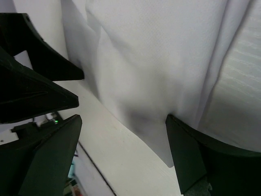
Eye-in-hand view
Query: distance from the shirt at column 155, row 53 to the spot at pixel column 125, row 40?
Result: It's about 41 millimeters.
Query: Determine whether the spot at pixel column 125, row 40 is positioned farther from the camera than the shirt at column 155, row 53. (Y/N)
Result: Y
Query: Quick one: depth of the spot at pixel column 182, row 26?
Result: I'd estimate 111 millimeters.
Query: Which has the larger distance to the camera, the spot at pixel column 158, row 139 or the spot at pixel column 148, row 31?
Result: The spot at pixel column 158, row 139 lies farther out.
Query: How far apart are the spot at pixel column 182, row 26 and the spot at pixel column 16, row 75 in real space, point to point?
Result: Best guess: 156 millimeters.
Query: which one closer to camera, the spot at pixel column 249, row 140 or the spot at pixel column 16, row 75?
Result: The spot at pixel column 249, row 140.
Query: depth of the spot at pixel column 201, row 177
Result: That's 78 millimeters.
